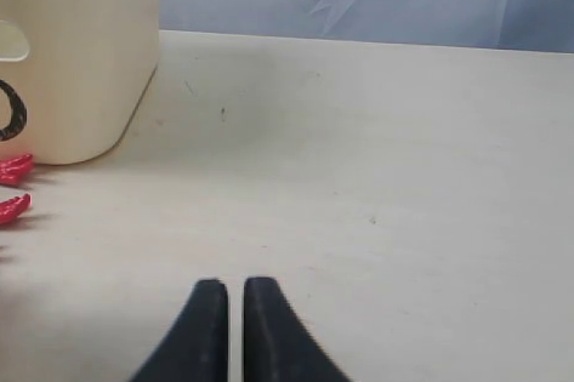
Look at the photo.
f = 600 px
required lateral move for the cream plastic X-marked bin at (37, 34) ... left
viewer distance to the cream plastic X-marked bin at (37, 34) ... 14.8 in
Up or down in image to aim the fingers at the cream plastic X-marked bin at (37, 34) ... up
